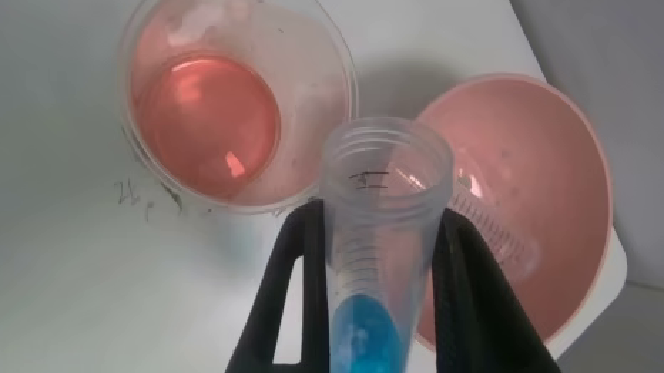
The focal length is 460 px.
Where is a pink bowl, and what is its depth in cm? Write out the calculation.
Location: (517, 131)
Edges: (497, 215), (602, 157)
Size in the image = √((602 - 497)² + (215 - 157)²) = 120 px
Real size ≈ 7.0 cm
Depth = focal length × real size / size in the image = 460 × 7.0 / 120 = 26.8 cm
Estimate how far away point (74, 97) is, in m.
0.224
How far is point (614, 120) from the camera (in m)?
0.303
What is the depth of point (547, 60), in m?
0.312
